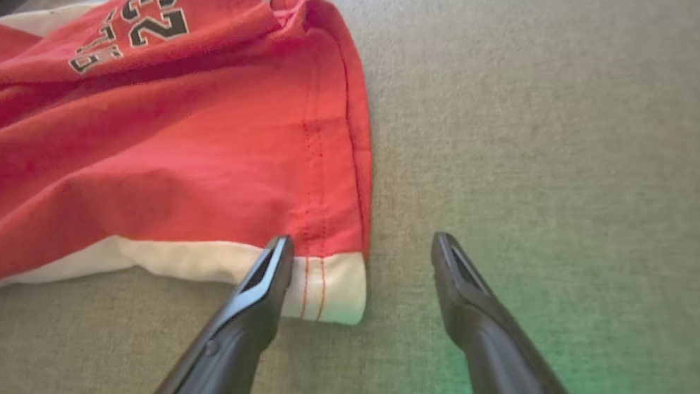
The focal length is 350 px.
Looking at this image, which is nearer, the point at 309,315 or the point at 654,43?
the point at 309,315

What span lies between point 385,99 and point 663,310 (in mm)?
124

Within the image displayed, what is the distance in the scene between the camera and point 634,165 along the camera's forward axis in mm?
117

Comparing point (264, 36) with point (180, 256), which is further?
point (264, 36)

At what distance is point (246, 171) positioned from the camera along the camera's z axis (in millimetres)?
132

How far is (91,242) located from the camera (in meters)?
0.13

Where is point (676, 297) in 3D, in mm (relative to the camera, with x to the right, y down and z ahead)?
(93, 29, 93)

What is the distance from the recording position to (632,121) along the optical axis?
12.7 centimetres

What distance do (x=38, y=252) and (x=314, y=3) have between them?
6.35 inches

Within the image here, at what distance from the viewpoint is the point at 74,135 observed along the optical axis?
158 millimetres

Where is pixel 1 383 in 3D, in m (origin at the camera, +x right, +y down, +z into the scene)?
(-0.136, 0.072, 0.126)

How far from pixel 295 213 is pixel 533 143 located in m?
0.09

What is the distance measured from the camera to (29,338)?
132 millimetres

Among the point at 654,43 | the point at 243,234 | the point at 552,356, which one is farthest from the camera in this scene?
the point at 654,43

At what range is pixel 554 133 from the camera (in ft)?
0.43

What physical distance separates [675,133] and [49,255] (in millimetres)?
241

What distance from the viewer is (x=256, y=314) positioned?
7.9 cm

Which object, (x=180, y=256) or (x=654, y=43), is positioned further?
(x=654, y=43)

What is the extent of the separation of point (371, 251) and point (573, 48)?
0.13m

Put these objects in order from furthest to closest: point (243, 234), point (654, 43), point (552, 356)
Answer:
point (654, 43) > point (243, 234) > point (552, 356)

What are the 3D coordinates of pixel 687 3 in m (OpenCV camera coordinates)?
(0.164, -0.095, 0.162)

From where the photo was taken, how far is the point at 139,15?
0.584ft

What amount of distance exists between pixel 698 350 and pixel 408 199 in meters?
0.09
